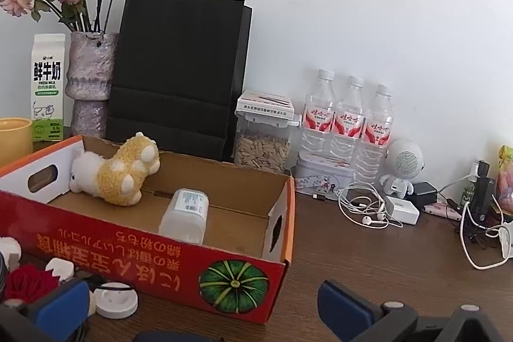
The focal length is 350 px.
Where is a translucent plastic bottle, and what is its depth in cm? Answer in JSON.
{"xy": [321, 99], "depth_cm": 65.9}
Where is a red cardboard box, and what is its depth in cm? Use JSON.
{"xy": [234, 274], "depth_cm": 28.6}
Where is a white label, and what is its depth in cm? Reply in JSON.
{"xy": [192, 202], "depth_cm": 36.7}
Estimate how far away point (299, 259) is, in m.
0.419
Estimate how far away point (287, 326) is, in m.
0.307
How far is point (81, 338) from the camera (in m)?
0.245
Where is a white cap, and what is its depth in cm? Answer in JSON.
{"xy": [113, 304], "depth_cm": 28.9}
